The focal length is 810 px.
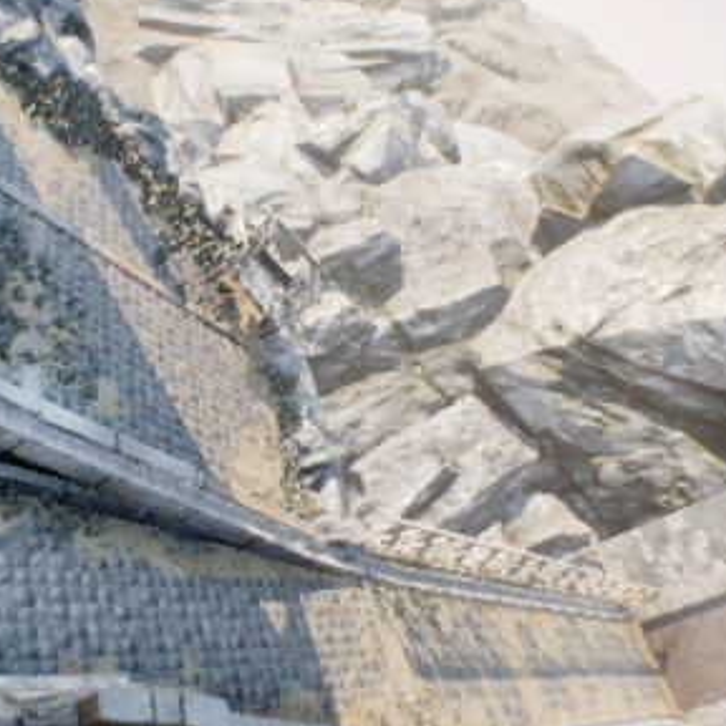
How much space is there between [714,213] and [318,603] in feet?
93.0

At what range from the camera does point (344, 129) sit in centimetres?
4057

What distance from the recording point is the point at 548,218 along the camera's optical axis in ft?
130

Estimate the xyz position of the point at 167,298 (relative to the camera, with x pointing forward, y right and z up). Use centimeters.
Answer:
(1469, -370, 119)

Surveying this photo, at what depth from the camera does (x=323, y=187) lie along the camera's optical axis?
3878 cm

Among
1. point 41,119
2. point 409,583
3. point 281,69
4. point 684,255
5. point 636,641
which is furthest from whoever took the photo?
point 281,69

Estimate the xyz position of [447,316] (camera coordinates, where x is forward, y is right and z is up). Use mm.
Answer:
(36539, 3439, 2008)

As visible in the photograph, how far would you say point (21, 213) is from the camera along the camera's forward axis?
12.3 meters

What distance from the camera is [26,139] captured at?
44.3ft

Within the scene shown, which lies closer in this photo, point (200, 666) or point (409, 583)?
point (200, 666)

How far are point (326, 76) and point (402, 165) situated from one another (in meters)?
7.29

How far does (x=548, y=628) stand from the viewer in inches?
870

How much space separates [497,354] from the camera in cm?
3483

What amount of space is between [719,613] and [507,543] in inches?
290

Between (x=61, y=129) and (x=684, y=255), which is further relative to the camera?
(x=684, y=255)

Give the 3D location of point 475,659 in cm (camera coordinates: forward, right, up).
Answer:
(1745, 225, -628)

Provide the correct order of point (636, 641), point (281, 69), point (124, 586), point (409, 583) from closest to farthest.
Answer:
point (124, 586), point (409, 583), point (636, 641), point (281, 69)

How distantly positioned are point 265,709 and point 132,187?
1009 cm

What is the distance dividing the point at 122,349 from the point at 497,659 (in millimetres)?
11214

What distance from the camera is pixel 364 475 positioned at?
33.2 m

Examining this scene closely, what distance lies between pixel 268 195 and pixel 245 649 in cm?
2762

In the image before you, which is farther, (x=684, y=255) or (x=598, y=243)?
(x=598, y=243)

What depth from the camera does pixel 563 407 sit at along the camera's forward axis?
33275mm
